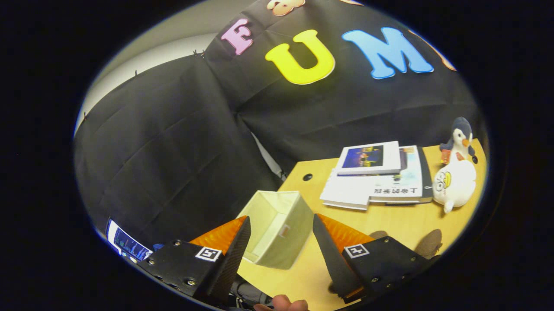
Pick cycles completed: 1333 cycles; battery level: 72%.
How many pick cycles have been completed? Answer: 1333 pick cycles have been completed.
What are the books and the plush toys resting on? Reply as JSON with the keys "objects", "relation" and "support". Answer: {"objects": ["books", "plush toys"], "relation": "on", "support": "table"}
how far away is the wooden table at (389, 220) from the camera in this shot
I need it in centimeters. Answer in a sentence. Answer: The estimated depth of the wooden table at (389, 220) from the camera is 29.2 centimetres.
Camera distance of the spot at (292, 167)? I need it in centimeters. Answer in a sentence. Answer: The spot at (292, 167) has a depth from the camera of 111.0 centimetres.
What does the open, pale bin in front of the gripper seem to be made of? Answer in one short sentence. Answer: It seems to be made of fabric.
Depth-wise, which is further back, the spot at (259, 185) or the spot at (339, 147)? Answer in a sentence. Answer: As for the spot at (259, 185) and the spot at (339, 147), the farther away is the spot at (259, 185).
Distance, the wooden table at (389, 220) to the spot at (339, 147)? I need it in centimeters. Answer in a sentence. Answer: Measured in 3D, the distance from the wooden table at (389, 220) to the spot at (339, 147) is 52.3 centimetres.
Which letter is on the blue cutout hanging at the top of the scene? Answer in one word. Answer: M
